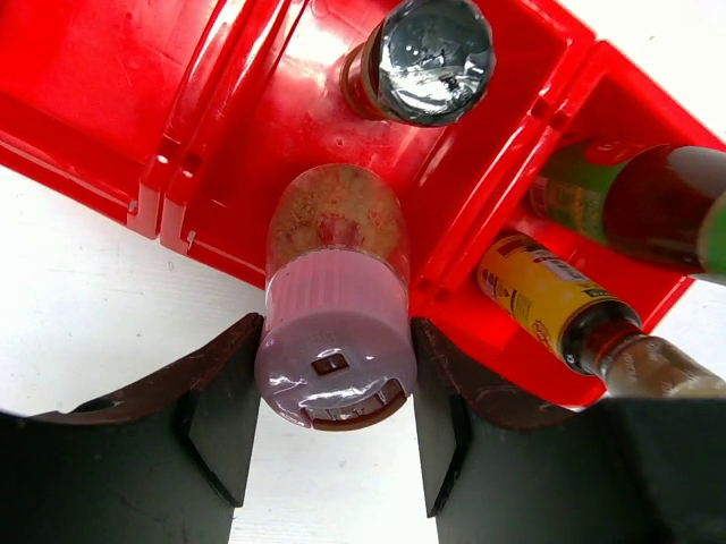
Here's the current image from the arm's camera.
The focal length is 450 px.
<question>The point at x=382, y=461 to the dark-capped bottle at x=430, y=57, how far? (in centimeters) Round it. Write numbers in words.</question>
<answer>Twenty-nine centimetres</answer>
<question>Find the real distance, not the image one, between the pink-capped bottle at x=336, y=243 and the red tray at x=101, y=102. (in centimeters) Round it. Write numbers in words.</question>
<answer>Seventeen centimetres</answer>
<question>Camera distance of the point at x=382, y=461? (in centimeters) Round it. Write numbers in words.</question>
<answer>Thirty-four centimetres</answer>
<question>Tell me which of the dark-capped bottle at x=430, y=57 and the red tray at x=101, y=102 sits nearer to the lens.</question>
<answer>The dark-capped bottle</answer>
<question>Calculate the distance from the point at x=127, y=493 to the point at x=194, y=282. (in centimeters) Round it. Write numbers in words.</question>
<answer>Twenty-two centimetres</answer>
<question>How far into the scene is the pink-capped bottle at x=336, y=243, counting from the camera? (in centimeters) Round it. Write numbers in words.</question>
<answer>Fifteen centimetres</answer>
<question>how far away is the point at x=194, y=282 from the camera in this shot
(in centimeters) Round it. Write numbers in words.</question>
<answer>Twenty-seven centimetres</answer>
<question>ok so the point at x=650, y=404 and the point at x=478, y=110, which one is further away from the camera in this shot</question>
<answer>The point at x=478, y=110</answer>
